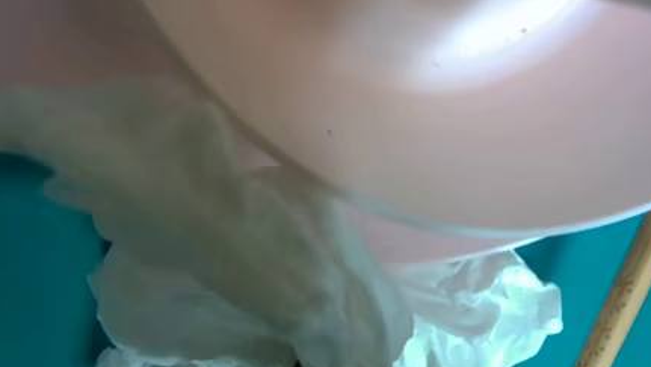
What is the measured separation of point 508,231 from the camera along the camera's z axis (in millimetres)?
69

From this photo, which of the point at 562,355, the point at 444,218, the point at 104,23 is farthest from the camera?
the point at 562,355

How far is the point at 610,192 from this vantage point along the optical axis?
7.5 centimetres

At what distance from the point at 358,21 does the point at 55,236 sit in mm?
79

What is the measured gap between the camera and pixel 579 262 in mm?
143

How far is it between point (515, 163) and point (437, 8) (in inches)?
1.48

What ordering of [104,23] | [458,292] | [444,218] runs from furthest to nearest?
1. [458,292]
2. [104,23]
3. [444,218]

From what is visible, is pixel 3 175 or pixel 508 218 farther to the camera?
pixel 3 175

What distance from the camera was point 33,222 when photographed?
105 millimetres

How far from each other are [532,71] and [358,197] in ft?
0.19

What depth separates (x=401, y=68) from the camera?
101mm

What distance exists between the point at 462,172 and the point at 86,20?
0.234 ft

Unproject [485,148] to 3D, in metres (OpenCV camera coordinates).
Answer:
(0.028, -0.006, 0.087)

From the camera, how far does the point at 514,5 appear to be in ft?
0.34

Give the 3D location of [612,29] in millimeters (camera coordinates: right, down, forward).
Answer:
(59, -31, 99)

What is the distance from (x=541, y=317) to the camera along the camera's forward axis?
13.2cm

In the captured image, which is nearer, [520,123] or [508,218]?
[508,218]

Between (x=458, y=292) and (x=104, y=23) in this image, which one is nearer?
(x=104, y=23)

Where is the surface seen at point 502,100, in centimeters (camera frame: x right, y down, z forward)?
(3.6, -1.7, 9.8)

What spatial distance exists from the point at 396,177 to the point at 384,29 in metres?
0.04

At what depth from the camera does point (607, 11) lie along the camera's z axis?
0.10 meters

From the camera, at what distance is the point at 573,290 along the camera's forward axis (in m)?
0.15

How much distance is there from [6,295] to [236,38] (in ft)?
0.26
